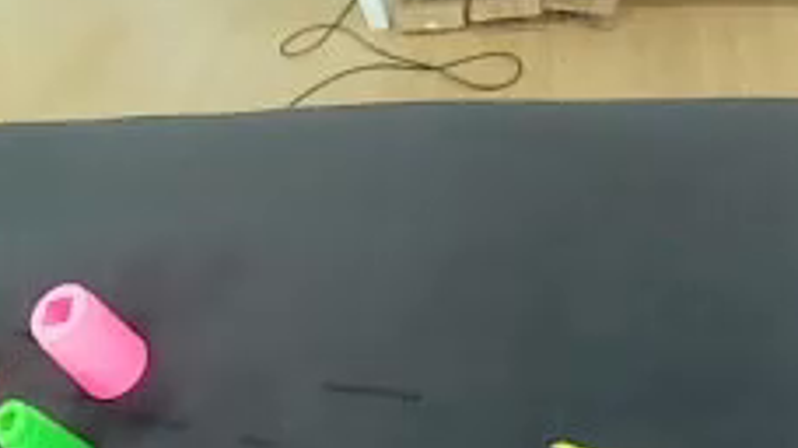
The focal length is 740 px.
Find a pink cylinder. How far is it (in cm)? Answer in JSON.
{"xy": [89, 334], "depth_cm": 34.3}
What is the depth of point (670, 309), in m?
0.282
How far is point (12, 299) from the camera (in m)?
0.457
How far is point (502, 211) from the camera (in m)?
0.352
